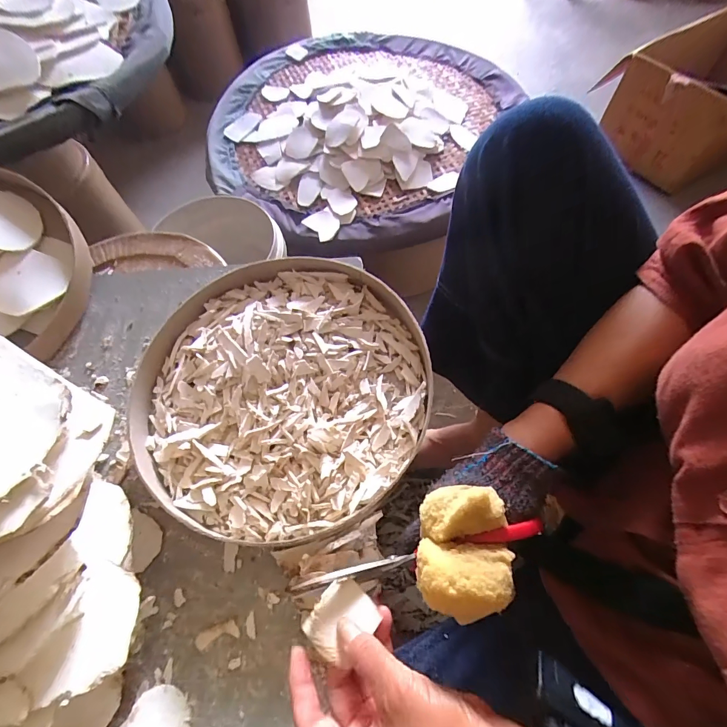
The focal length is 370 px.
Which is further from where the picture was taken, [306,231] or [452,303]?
[306,231]

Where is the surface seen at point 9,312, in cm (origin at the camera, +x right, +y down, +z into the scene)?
(-40.7, -5.8, 42.6)

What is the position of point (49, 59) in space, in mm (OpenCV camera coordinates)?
(-562, -545, 664)

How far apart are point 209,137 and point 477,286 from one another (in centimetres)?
93.0

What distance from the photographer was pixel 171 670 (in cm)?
31.4

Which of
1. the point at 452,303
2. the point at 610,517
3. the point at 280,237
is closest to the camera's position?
the point at 610,517

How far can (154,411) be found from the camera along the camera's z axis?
0.405m

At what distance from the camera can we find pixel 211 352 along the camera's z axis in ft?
1.312

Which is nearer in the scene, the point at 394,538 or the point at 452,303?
the point at 452,303

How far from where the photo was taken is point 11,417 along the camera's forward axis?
243 millimetres

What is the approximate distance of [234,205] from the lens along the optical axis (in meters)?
0.838

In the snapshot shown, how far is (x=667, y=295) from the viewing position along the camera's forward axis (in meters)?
0.273

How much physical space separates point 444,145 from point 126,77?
0.665 metres

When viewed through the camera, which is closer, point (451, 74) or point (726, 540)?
point (726, 540)

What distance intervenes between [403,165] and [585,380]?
71.5 centimetres

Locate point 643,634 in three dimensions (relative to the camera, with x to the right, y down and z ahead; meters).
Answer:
(0.197, 0.191, 0.262)

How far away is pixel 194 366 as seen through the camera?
1.331 feet

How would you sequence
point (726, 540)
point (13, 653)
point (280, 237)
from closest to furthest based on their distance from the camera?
point (726, 540) → point (13, 653) → point (280, 237)

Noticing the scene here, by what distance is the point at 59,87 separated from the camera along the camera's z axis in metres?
0.673

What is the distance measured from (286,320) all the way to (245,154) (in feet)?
2.496

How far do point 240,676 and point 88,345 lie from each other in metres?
0.400

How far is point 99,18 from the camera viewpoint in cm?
75.1

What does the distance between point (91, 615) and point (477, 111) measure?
44.94 inches
